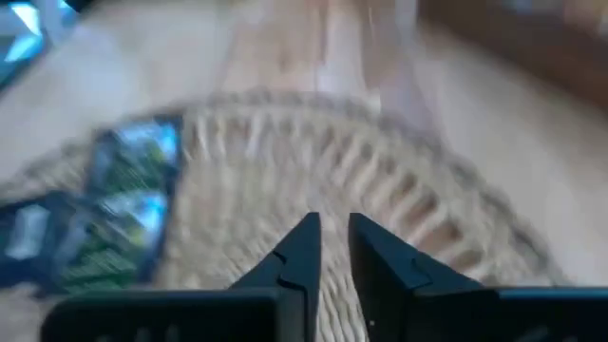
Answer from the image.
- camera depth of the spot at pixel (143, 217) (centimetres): 18.6
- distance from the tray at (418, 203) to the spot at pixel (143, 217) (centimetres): 16.3
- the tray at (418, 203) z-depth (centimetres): 17.7
